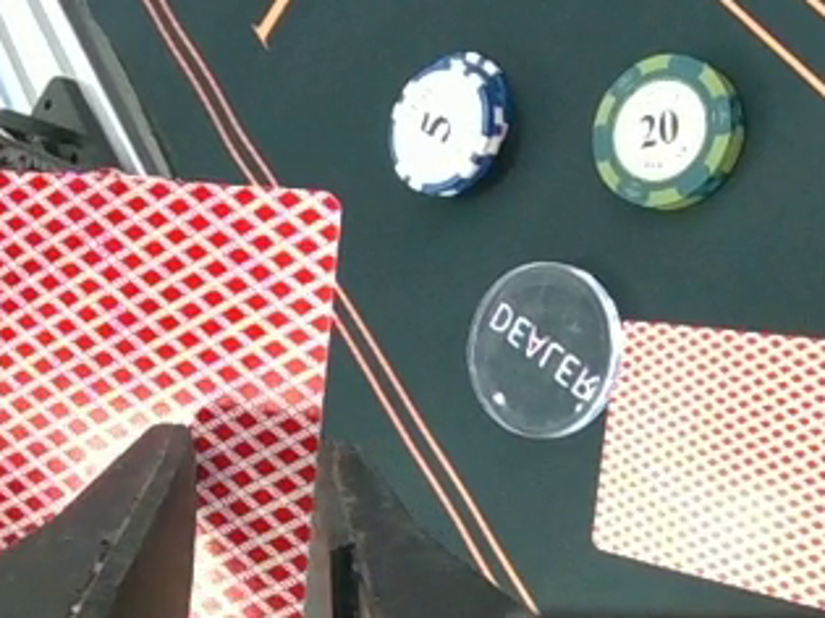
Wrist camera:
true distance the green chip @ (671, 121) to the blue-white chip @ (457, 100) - 7.0 centimetres
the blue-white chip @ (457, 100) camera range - 33.9 centimetres
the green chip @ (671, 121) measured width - 3.9 centimetres
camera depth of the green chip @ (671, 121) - 29.2 centimetres
